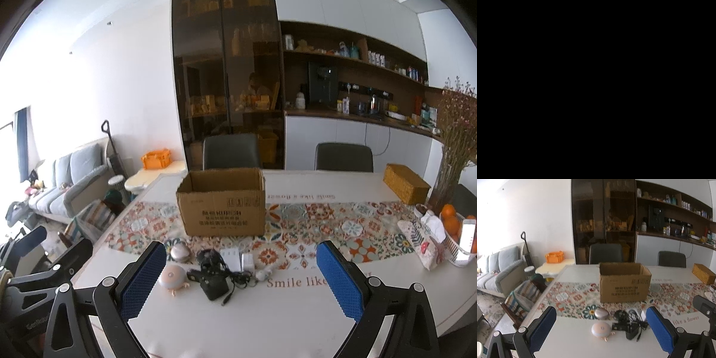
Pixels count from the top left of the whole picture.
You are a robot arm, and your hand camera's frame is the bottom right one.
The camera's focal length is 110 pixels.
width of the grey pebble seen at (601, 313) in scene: 6.0 cm.
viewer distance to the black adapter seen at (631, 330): 32.2 cm.
